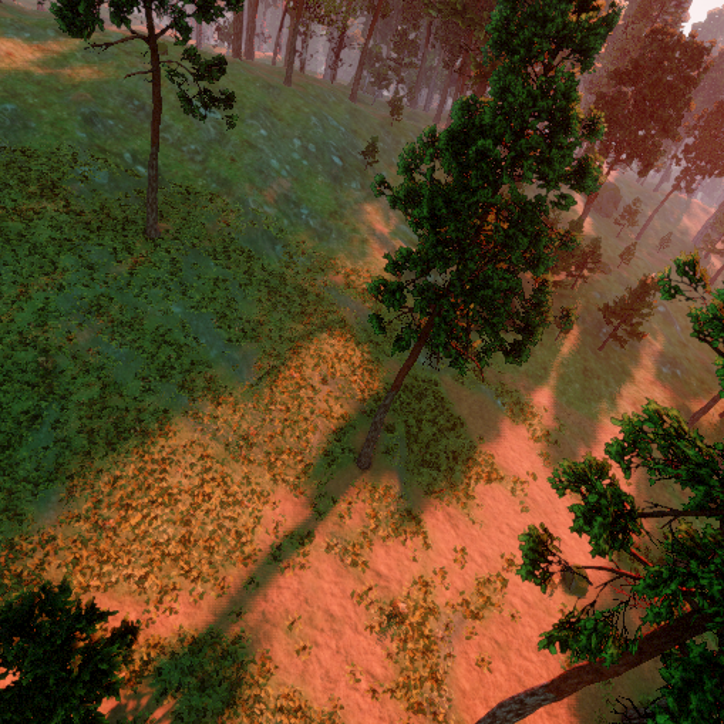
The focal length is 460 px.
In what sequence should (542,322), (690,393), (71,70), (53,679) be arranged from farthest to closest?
(690,393)
(71,70)
(542,322)
(53,679)

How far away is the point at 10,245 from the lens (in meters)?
26.5

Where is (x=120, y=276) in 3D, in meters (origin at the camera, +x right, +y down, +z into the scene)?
(-14.72, -5.28, 28.71)

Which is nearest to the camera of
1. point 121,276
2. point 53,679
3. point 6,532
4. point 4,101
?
point 53,679

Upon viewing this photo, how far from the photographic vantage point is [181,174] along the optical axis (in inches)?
1424

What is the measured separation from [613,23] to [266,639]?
26240 mm

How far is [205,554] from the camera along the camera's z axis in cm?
2223

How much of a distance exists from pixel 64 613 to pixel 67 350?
1703 centimetres

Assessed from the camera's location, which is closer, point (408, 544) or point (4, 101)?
point (408, 544)

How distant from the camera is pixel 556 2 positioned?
40.3ft

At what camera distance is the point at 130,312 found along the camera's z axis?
2810cm

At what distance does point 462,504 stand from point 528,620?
679cm

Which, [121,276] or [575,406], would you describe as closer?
[121,276]

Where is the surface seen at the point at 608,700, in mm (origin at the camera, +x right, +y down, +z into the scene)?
(12034, 16454, 22062)

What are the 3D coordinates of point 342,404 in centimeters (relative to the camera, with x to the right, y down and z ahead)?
(-122, 277, 3025)

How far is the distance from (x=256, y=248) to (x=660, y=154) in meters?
44.8

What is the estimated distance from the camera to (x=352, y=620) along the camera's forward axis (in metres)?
21.7

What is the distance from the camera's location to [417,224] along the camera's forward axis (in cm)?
1627

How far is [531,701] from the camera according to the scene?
1516cm

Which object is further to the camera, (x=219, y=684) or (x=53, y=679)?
(x=219, y=684)

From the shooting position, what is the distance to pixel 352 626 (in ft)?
70.8

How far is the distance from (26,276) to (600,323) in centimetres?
4860

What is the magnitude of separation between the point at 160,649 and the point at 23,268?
2101 centimetres
